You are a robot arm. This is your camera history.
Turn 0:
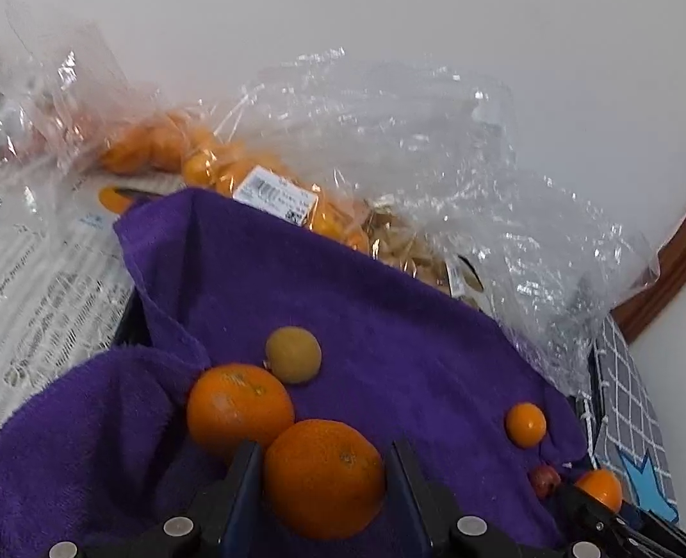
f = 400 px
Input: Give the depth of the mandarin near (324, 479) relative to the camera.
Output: 10.4 cm
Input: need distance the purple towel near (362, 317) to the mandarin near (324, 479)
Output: 17.2 cm
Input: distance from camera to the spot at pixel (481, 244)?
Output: 34.9 cm
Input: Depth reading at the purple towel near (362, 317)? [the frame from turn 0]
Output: 27.2 cm
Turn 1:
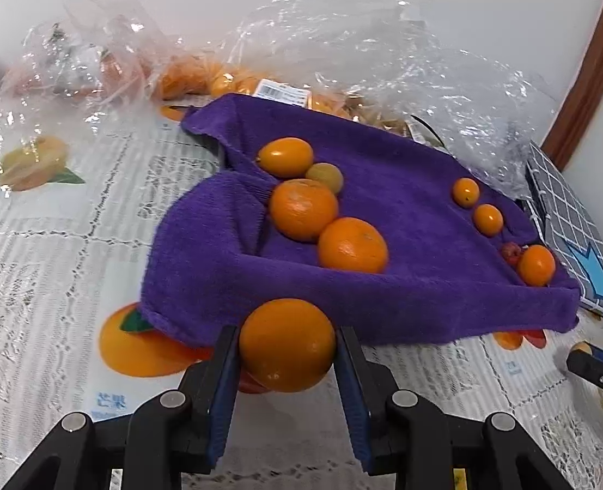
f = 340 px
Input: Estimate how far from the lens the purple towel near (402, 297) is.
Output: 16.1 cm
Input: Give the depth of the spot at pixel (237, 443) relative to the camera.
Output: 11.3 cm
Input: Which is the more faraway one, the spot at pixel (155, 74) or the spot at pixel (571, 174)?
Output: the spot at pixel (571, 174)
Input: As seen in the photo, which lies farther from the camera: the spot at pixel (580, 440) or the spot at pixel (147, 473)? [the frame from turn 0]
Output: the spot at pixel (580, 440)
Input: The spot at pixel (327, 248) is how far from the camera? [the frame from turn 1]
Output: 17.9 cm
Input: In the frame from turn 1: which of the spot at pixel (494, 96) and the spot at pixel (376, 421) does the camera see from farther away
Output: the spot at pixel (494, 96)
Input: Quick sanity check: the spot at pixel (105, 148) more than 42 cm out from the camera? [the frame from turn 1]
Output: no
